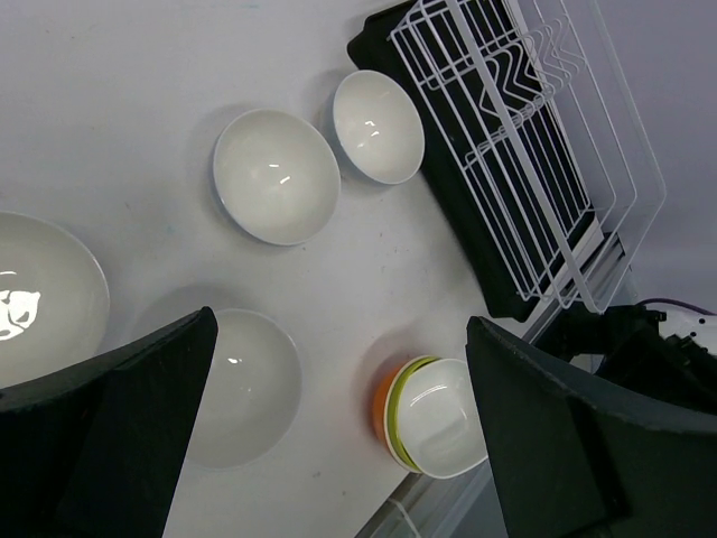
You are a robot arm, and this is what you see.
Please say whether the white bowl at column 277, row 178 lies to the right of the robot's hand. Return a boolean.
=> False
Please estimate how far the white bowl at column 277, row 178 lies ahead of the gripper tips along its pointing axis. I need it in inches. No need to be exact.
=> 10in
